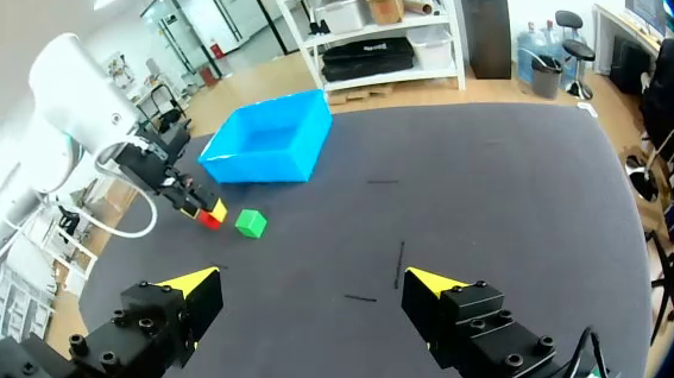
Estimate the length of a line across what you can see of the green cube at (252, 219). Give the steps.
True size ≈ 4.3 cm
Edges: (244, 236), (257, 210)
Size in the image = √((257 - 244)² + (236 - 210)²) = 29 px
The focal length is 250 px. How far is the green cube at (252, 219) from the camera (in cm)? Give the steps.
Depth = focal length × true size / size in the image = 250 × 4.3 / 29 = 37.1 cm
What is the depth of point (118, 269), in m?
0.455
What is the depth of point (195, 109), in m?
3.408
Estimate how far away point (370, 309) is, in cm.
24.0
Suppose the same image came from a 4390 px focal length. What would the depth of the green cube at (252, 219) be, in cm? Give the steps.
Depth = focal length × true size / size in the image = 4390 × 4.3 / 29 = 650.9 cm
